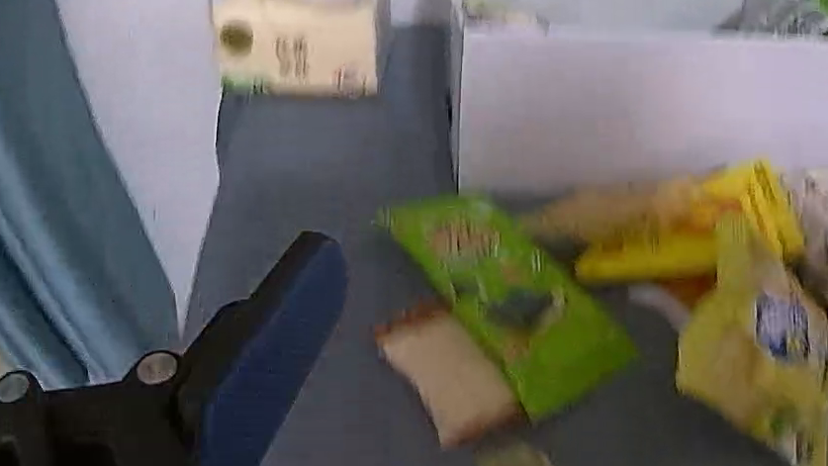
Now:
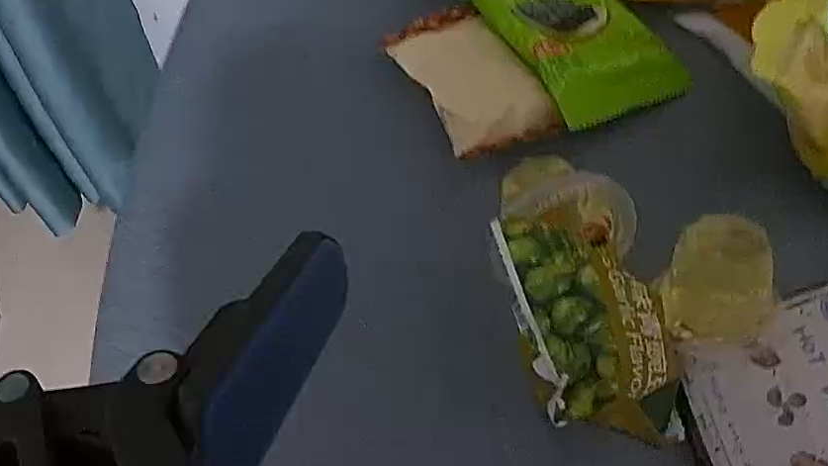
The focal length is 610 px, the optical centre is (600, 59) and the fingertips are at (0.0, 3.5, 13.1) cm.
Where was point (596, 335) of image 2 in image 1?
out of view
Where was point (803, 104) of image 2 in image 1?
[725, 402]
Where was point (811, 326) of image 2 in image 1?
out of view
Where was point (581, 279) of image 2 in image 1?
out of view
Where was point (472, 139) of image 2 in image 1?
[453, 431]
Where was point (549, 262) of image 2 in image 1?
out of view
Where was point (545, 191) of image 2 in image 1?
out of view
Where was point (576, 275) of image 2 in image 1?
out of view
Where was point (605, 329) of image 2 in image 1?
out of view
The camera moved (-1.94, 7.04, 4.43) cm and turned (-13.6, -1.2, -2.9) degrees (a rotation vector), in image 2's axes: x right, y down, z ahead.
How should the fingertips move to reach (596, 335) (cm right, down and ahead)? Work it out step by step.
In image 1: out of view, so can't triangulate
Depth by eye ~ 14.2 cm
Right of the camera ~ -0.1 cm
Down from the camera ~ 6.9 cm
From the fingertips = (right, down, depth) - fingertips = (-0.1, 6.9, 14.2) - (0.0, 3.5, 13.1) = (-0.1, 3.4, 1.1) cm
Between the fingers? no
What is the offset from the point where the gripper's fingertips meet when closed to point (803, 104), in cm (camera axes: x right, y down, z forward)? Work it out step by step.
In image 1: (725, 402)
Lens distortion: too large to triangulate
Depth by eye ~ 19.1 cm
Right of the camera ~ 6.6 cm
Down from the camera ~ 1.4 cm
From the fingertips = (right, down, depth) - fingertips = (6.6, 1.4, 19.1) - (0.0, 3.5, 13.1) = (6.6, -2.1, 6.0) cm
Between the fingers? no
